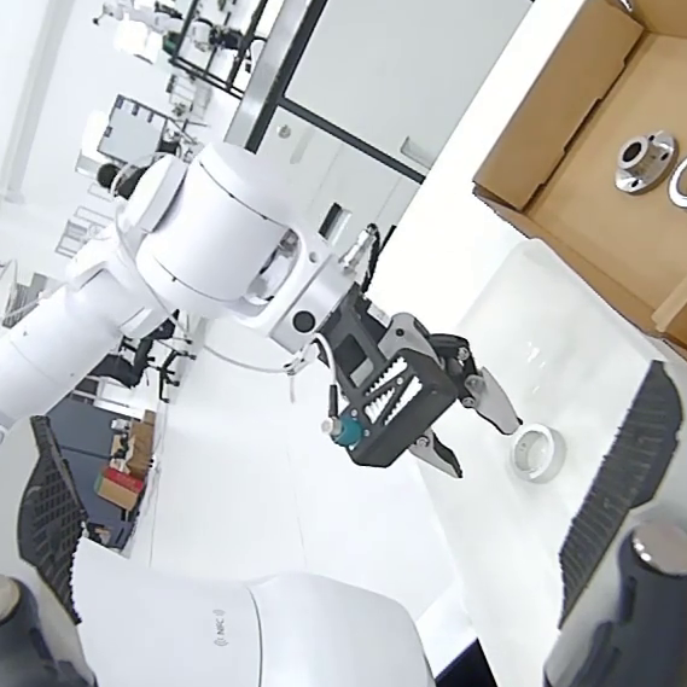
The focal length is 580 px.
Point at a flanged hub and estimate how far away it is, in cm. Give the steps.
Position in the image: (644, 161)
Edges: (641, 192), (651, 133)
Size in the image = √((651 - 641)² + (192 - 133)²) = 60 px
Physical size ≈ 4.9 cm
Distance = focal length × physical size / size in the image = 580 × 4.9 / 60 = 47.4 cm
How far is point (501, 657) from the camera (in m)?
0.469
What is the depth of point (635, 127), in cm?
51.6
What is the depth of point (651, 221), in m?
0.468
